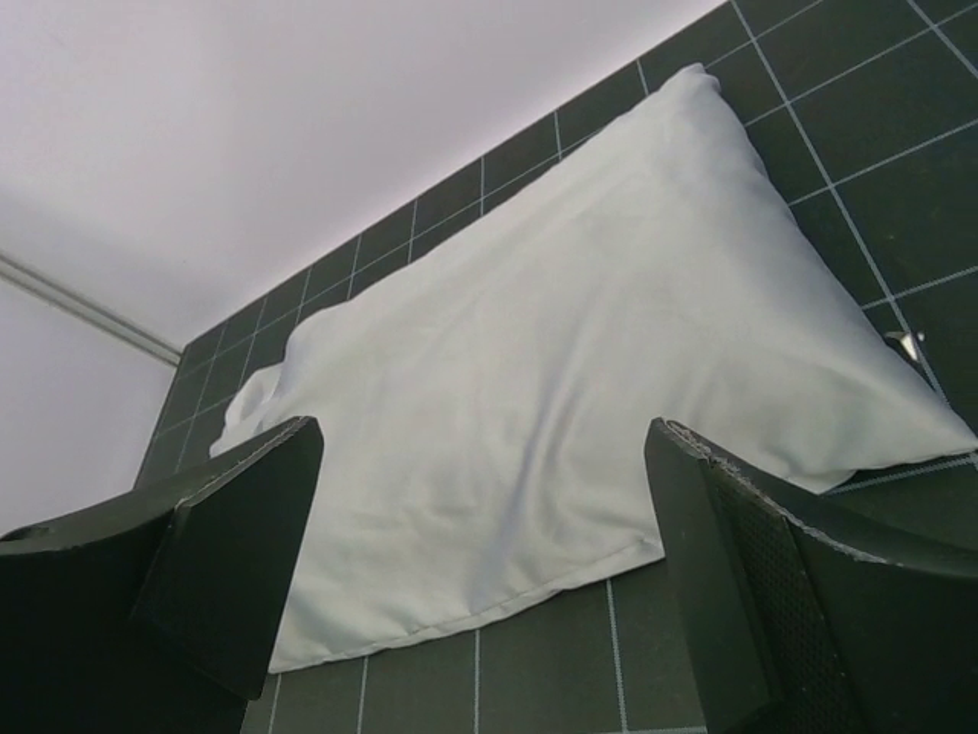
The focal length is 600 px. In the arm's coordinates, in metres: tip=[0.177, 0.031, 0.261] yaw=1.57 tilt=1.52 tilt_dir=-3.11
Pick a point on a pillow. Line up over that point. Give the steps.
Pillow: at (483, 390)
Spot straight below the gripper: (773, 631)
Offset right in the picture: about -0.132 m
Offset up in the picture: about 0.163 m
Picture right, in the arm's axes = (cos(yaw), sin(yaw)) = (cos(1.57), sin(1.57)) = (0.001, 1.000)
Picture up, in the arm's axes = (-sin(yaw), cos(yaw)) = (-1.000, 0.001)
Move = offset right * picture right + offset up * picture up = -0.132 * (0.001, 1.000) + 0.163 * (-1.000, 0.001) = (-0.163, -0.132) m
Goal = tip + move = (0.177, 0.031) + (-0.163, -0.132) = (0.014, -0.101) m
Length of the move = sqrt((-0.163)^2 + (-0.132)^2) = 0.210 m
Lined up to begin with (within 0.02 m)? 0.210 >= 0.02, so no
